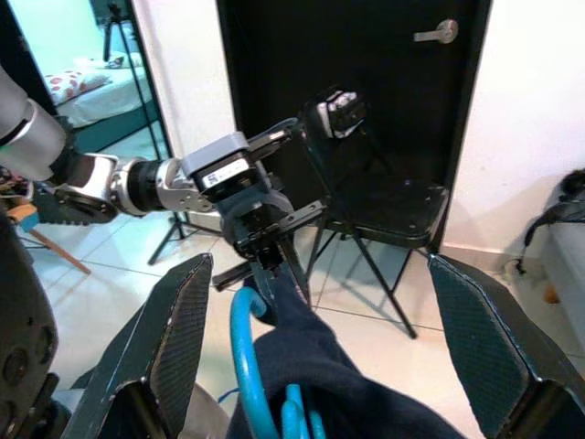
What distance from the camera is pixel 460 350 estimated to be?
93 mm

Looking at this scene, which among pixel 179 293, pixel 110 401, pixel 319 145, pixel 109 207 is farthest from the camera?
pixel 319 145

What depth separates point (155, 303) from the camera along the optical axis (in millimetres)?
81

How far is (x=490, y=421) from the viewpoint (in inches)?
3.08

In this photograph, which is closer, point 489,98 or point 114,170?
point 114,170

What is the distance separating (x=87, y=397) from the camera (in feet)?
0.213

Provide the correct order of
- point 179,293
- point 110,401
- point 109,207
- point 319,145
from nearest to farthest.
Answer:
point 110,401 → point 179,293 → point 109,207 → point 319,145

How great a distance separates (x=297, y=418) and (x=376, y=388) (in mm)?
33

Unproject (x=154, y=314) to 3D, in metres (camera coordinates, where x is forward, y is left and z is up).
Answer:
(0.078, 0.029, -0.021)

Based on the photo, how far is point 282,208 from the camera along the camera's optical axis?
0.316 m

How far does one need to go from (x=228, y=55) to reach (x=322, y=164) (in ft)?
1.726

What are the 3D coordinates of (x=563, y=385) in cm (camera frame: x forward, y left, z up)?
(6.3, -4.7, -2.9)

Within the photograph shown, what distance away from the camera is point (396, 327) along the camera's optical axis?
46.68 inches

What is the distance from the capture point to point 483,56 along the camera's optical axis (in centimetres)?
101.9

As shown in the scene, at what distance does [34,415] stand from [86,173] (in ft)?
0.721

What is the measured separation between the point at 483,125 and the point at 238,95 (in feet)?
2.604

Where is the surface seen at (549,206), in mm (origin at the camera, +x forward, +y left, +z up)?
(1155, -818, 30)

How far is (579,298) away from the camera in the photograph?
3.023 ft

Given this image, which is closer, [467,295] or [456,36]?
[467,295]

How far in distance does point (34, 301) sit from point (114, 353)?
28.0 cm

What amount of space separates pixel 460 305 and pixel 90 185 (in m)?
0.380

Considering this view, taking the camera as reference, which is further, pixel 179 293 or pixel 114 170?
pixel 114 170

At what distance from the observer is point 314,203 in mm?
299
